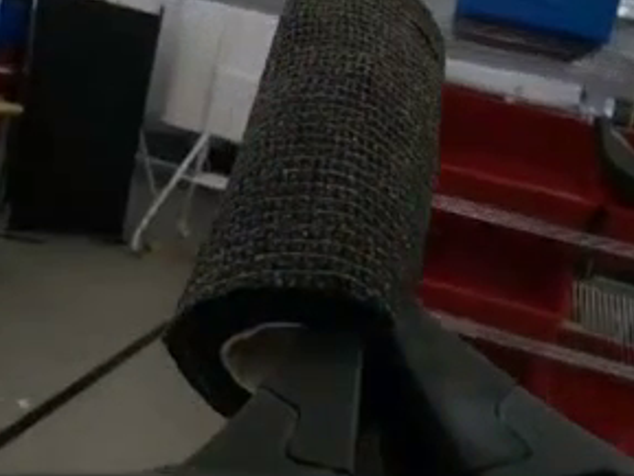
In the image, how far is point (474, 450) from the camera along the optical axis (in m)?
0.06

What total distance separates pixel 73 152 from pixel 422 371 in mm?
5562

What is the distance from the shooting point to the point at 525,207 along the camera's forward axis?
202.0 centimetres

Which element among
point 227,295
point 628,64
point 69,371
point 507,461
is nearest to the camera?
point 507,461

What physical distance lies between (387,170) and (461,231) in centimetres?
206.7

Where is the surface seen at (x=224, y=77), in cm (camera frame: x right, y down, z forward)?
(-75.1, -131.0, 574.9)

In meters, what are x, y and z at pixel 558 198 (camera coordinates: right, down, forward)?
(0.670, -0.111, 1.976)

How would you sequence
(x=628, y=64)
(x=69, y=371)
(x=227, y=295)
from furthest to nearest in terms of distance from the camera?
(x=69, y=371), (x=628, y=64), (x=227, y=295)

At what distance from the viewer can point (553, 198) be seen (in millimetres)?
1981

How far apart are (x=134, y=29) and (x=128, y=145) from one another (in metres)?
0.88

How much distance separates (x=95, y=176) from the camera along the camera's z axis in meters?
5.39

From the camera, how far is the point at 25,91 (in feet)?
16.67

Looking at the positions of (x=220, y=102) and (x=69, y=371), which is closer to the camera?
(x=69, y=371)

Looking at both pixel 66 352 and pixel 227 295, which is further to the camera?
pixel 66 352

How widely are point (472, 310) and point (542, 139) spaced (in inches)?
22.78

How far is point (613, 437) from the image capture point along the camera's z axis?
2137 millimetres

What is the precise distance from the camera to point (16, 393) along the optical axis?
3109 millimetres

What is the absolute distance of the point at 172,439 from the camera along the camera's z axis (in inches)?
120.23

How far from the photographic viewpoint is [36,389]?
317.3 cm

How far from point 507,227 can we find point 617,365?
0.52 meters

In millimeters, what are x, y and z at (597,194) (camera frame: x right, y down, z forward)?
(791, -125, 2005)

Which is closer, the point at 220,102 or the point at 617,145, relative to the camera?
the point at 617,145
